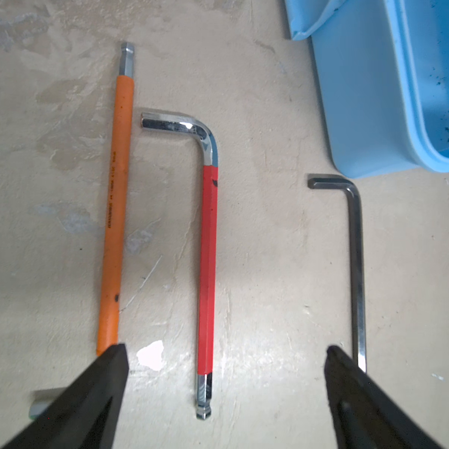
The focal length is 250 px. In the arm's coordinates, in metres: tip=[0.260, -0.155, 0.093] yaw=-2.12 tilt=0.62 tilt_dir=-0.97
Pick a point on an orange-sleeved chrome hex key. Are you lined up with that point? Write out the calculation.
Orange-sleeved chrome hex key: pixel (114, 197)
Going straight down, the gripper lands at: (188, 309)
Gap right in the image ≈ -0.046 m
Gap up in the image ≈ 0.068 m
Image right, in the arm's axes = (cos(yaw), sin(yaw)) = (cos(-2.12), sin(-2.12)) = (-0.522, -0.853)
Image up, in the arm's axes = (-sin(yaw), cos(yaw)) = (0.853, -0.522)
Move = gap right × image right + gap up × image up = -0.046 × (-0.522, -0.853) + 0.068 × (0.853, -0.522) = (0.082, 0.004) m
Goal = tip + move = (0.260, -0.155) + (0.082, 0.004) = (0.342, -0.151) m
Length of the move = √(0.082² + 0.004²) = 0.082 m
Lined up (within 0.02 m)? 0.082 ≥ 0.02, so no
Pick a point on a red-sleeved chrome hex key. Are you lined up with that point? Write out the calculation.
Red-sleeved chrome hex key: pixel (167, 122)
Going straight down, the gripper lands at: (188, 309)
Gap right in the image ≈ -0.017 m
Gap up in the image ≈ 0.114 m
Image right, in the arm's axes = (cos(yaw), sin(yaw)) = (cos(-2.12), sin(-2.12)) = (-0.522, -0.853)
Image up, in the arm's axes = (-sin(yaw), cos(yaw)) = (0.853, -0.522)
Move = gap right × image right + gap up × image up = -0.017 × (-0.522, -0.853) + 0.114 × (0.853, -0.522) = (0.106, -0.045) m
Goal = tip + move = (0.260, -0.155) + (0.106, -0.045) = (0.366, -0.200) m
Length of the move = √(0.106² + (-0.045)²) = 0.115 m
Lined up (within 0.02 m)? 0.115 ≥ 0.02, so no
